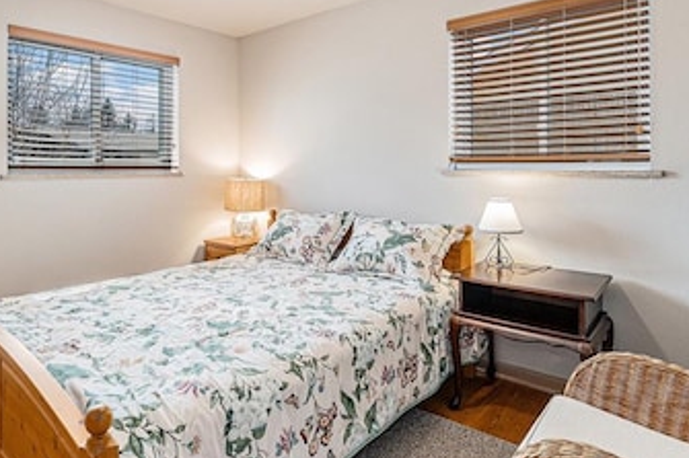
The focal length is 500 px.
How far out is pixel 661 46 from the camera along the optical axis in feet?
8.45

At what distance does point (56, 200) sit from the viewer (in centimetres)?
325

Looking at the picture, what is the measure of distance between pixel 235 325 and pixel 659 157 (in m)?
2.24

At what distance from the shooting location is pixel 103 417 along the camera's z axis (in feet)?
4.03

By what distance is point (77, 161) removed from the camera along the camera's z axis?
339 cm

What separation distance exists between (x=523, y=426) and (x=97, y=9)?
12.3 feet

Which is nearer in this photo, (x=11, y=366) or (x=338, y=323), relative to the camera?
(x=11, y=366)

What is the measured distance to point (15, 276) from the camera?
10.1ft

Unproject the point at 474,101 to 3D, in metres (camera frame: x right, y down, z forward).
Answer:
(0.81, -0.84, 3.20)

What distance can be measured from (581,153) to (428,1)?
138 cm

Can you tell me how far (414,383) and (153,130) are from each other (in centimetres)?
274

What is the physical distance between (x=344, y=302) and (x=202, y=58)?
2.69 meters

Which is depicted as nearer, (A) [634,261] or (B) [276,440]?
(B) [276,440]

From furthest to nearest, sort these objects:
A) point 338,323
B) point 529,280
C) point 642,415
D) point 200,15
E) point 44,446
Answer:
point 200,15, point 529,280, point 338,323, point 642,415, point 44,446

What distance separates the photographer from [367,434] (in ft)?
7.47

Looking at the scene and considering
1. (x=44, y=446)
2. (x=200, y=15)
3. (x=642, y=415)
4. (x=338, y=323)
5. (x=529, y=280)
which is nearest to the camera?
(x=44, y=446)

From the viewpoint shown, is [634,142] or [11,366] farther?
[634,142]

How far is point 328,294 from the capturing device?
8.85ft

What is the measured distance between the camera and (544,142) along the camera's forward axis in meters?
2.99

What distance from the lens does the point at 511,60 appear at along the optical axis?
3033 mm

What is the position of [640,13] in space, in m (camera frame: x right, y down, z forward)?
(1.51, -1.13, 2.62)

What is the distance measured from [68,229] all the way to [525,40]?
10.5ft

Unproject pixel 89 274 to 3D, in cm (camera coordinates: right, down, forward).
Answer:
(-183, 30, 348)
